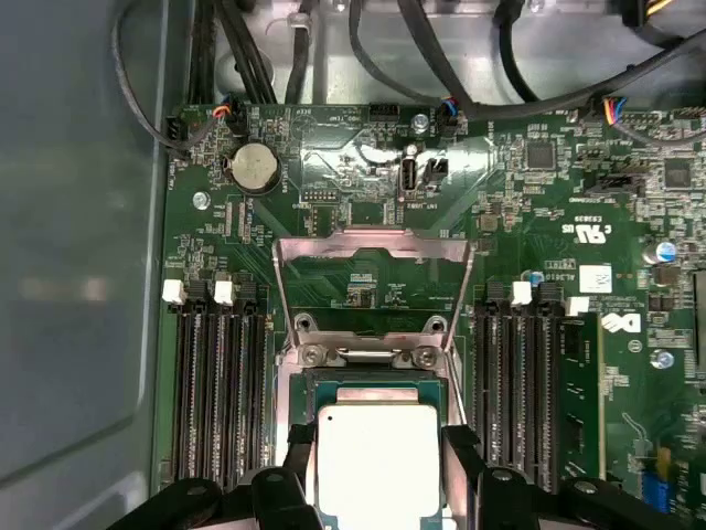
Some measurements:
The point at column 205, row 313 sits 0.18 m from the camera.
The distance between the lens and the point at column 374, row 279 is 0.18 m.
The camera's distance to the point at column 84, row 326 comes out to 0.14 m.
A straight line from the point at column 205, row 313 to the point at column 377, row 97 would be 0.13 m long.
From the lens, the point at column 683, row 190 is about 0.18 m away.
